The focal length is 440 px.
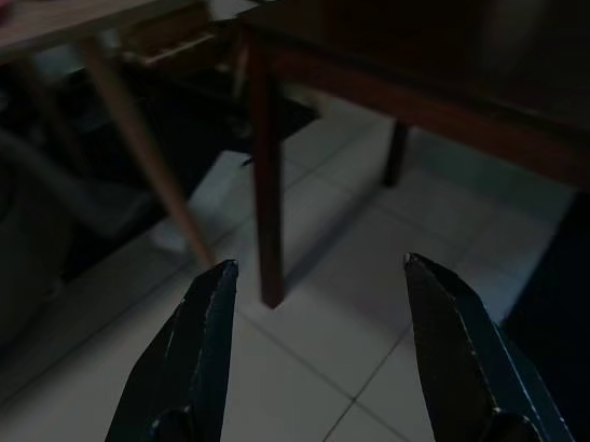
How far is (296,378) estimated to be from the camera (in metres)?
0.885

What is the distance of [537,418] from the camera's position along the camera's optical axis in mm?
66

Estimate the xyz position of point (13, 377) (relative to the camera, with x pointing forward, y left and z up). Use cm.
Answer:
(86.9, 56.3, -31.4)

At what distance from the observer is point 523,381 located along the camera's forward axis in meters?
0.070

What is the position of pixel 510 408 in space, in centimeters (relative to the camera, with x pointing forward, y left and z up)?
(6.8, -3.3, -2.9)

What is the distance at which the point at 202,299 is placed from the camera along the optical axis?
0.284ft

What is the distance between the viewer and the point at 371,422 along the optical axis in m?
0.833

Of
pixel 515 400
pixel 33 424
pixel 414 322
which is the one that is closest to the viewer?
pixel 515 400

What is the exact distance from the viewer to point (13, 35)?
51.9 cm

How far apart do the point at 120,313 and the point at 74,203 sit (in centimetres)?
27.9

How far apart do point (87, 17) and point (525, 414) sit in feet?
2.129

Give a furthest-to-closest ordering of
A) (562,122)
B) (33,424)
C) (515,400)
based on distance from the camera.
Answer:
(33,424)
(562,122)
(515,400)

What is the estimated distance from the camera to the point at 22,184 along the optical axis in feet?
2.729

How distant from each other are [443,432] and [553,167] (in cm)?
42.7

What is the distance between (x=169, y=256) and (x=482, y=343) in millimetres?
1084

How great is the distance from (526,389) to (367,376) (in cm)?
88.2

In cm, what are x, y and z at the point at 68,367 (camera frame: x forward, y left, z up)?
(88.7, 46.1, -29.7)

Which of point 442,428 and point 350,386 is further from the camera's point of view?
point 350,386

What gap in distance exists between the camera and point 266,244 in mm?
855

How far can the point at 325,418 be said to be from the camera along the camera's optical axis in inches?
32.76

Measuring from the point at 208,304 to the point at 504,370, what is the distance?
5.3 cm

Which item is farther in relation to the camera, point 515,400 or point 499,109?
point 499,109
